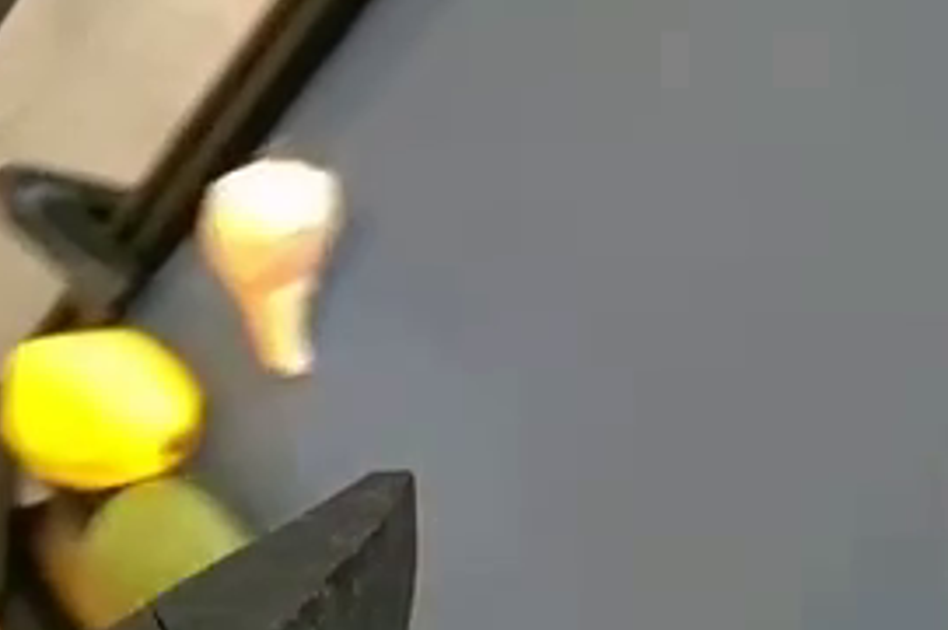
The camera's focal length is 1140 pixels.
Q1. How much jaw opening does the garlic bulb at (271, 243) require?
A1. 3.8cm

Q2. distance from the lime at (141, 540) to the lemon at (96, 407)?
A2. 4.4cm

Q3. So how far away from us is the lime at (141, 540) in this picture?
A3. 33.8cm

Q4. camera to the lemon at (96, 407) distance pls
A4. 34.9cm

Q5. Need depth of the garlic bulb at (271, 243) from the camera.
A5. 34.2cm

Q6. Let me know the length of the garlic bulb at (271, 243).
A6. 5.7cm

